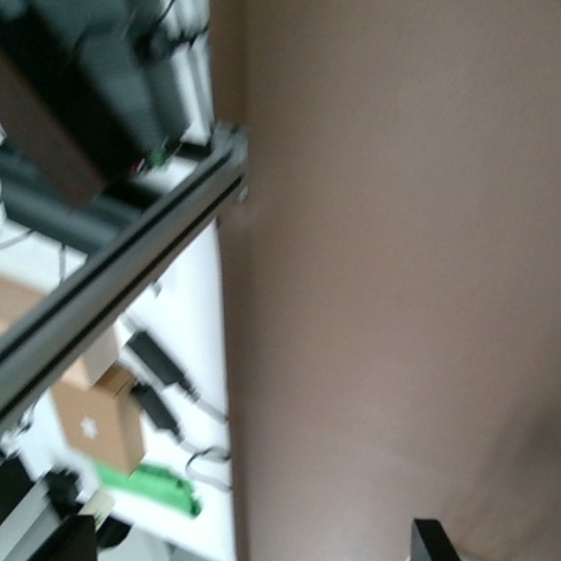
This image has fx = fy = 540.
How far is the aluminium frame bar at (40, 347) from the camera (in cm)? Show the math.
Physical size ≈ 3.9 cm
Edge pixels: (18, 323), (62, 372)
Apparent size = sqrt((62 - 18)^2 + (372 - 323)^2) = 66 px
Distance = focal length * physical size / apparent size = 540 * 3.9 / 66 = 31.9 cm
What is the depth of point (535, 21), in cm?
42.4
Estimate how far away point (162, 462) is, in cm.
121.1
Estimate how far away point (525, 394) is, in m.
0.674
